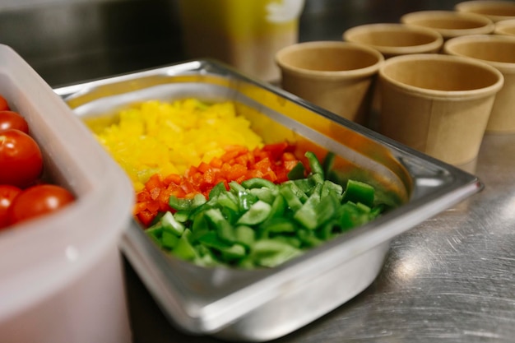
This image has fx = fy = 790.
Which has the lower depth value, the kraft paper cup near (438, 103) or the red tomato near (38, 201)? the red tomato
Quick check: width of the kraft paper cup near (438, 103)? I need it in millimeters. ~89 mm
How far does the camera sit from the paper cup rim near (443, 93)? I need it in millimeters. ~618 mm
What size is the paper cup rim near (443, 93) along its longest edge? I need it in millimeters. ~96 mm
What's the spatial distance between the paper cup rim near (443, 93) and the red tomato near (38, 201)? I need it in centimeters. ~32.8 cm
